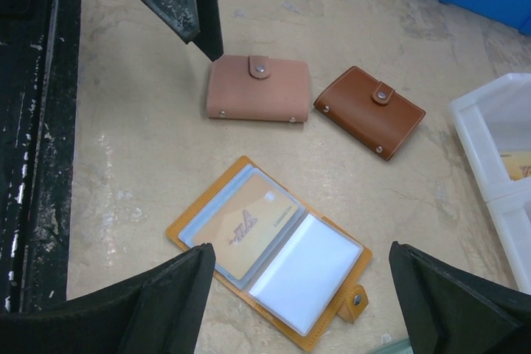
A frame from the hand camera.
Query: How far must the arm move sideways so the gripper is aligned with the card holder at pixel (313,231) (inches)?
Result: 0.4 in right.
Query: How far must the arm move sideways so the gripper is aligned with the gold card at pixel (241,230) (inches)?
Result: 2.1 in left.
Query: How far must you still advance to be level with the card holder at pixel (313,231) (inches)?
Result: ~4.1 in.
